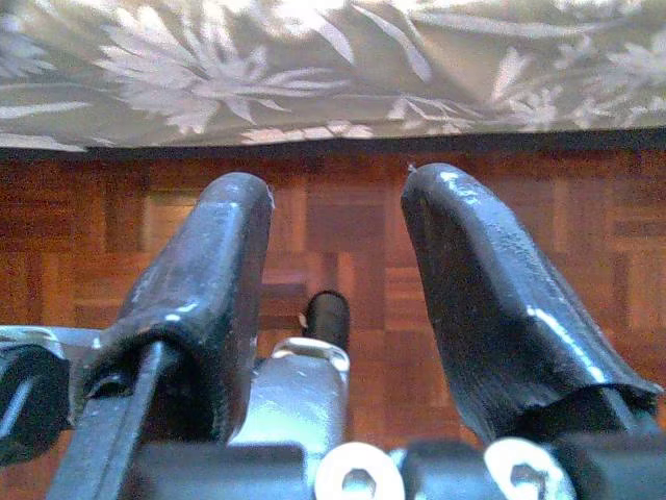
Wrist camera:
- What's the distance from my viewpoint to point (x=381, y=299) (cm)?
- 69.7 centimeters
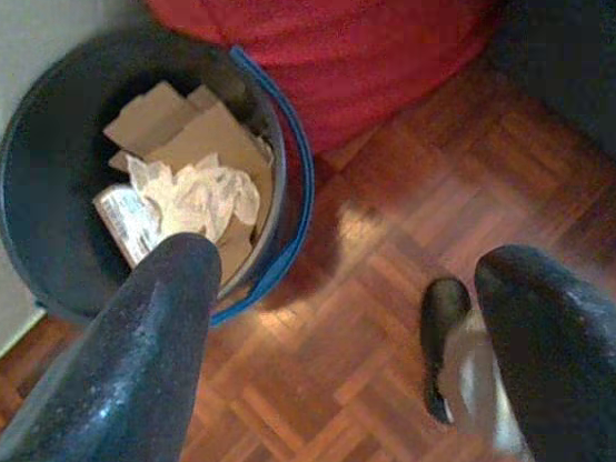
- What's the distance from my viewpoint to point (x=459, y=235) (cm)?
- 63.7 centimeters
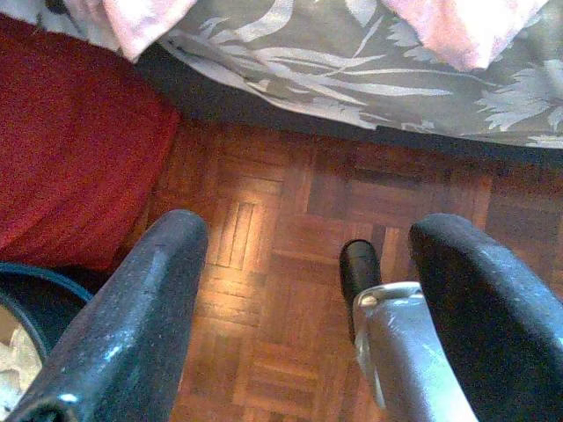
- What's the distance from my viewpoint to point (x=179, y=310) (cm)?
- 7.5 centimeters
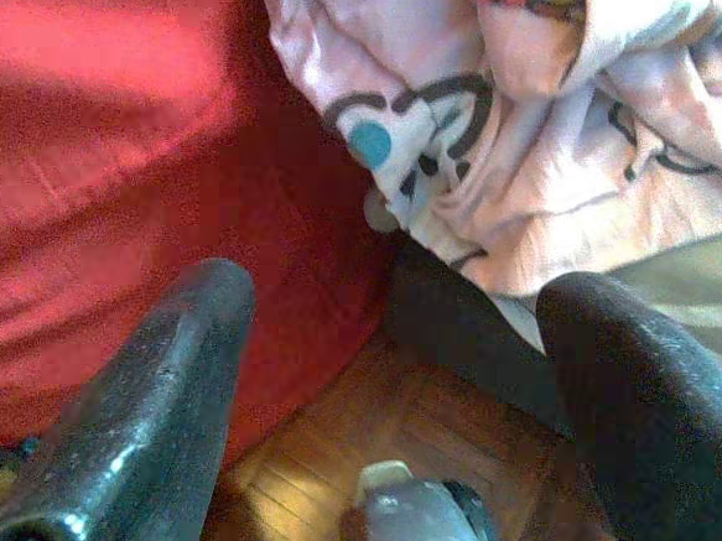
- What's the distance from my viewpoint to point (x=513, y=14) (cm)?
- 22.2 centimeters
